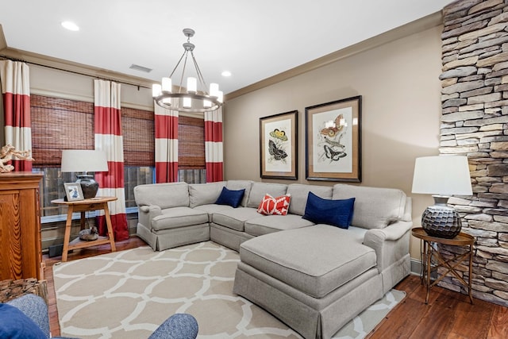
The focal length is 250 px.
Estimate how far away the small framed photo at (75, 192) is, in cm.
348.0
